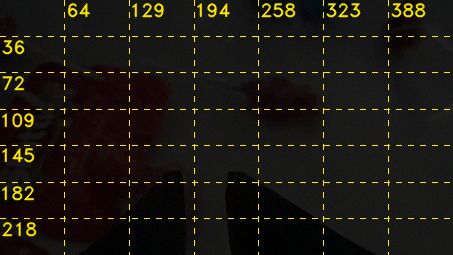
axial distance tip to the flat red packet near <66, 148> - 5.6 cm
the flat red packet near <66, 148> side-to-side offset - 5.3 cm left
